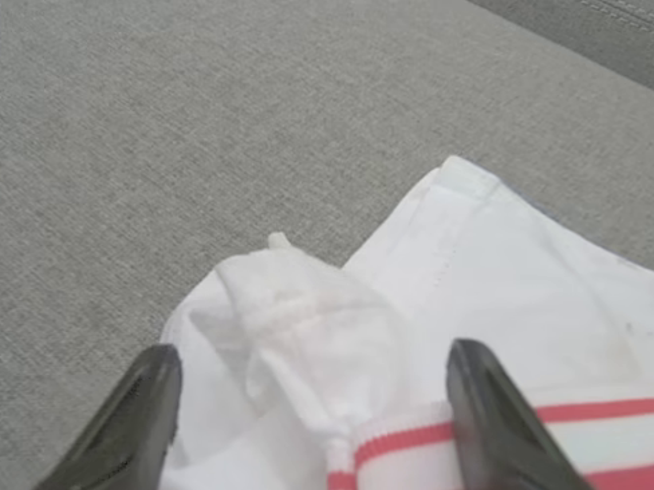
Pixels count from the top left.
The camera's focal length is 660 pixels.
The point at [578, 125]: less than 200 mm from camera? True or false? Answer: false
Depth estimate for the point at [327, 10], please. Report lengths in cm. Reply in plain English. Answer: The depth of the point at [327, 10] is 28.8 cm.
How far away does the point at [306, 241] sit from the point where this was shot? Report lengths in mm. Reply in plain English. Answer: From where the picture was taken, the point at [306, 241] is about 189 mm away.
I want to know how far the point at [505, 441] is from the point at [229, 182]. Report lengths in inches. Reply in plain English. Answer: Straight-line distance, the point at [505, 441] to the point at [229, 182]: 5.4 in.
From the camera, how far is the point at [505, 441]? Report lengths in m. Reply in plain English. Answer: Measured from the camera, the point at [505, 441] is 0.084 m away.
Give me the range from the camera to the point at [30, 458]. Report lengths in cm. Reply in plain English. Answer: Along the camera's viewing axis, the point at [30, 458] is 14.0 cm out.
